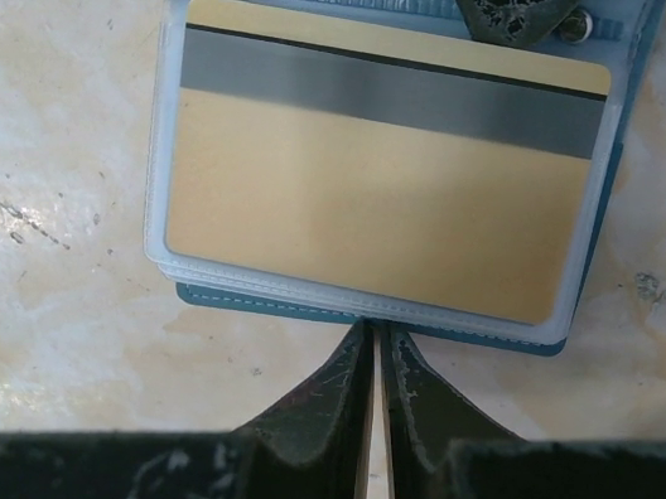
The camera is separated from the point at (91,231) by 0.158 m.
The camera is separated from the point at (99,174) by 0.150 m.
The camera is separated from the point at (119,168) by 0.148 m.
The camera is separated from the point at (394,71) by 0.105 m.
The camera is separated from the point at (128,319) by 0.168 m.
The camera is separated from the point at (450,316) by 0.117 m.
